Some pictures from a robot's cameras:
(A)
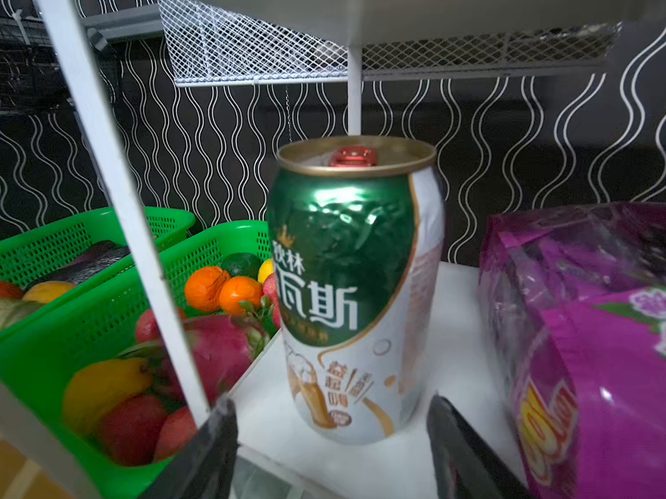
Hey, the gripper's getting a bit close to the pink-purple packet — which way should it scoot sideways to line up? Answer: right
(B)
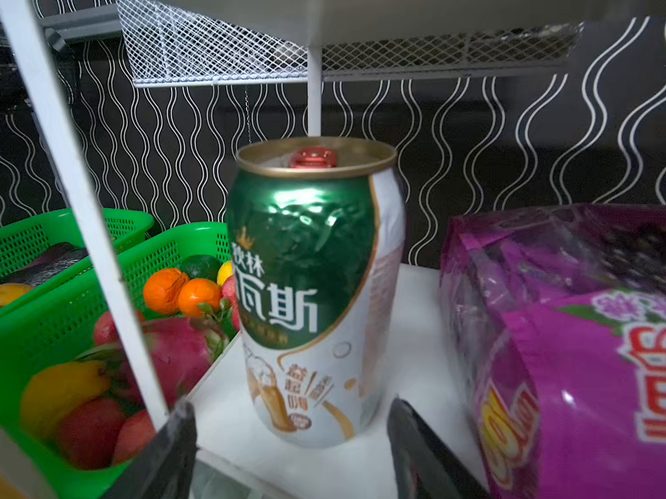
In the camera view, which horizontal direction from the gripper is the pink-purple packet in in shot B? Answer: right
